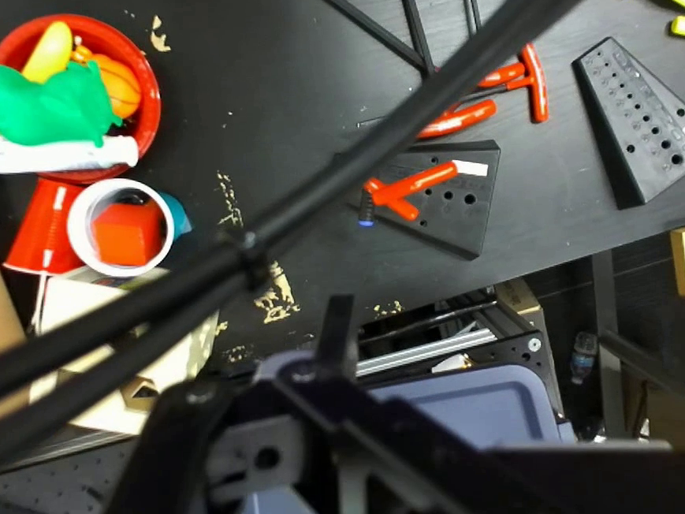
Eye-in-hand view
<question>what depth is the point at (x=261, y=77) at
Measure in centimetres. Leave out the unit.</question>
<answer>69.7</answer>
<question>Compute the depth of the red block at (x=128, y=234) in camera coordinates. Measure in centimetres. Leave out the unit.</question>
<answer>59.1</answer>
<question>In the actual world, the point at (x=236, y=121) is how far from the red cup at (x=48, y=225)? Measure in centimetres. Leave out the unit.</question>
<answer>23.2</answer>
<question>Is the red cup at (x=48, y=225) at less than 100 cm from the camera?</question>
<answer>Yes</answer>
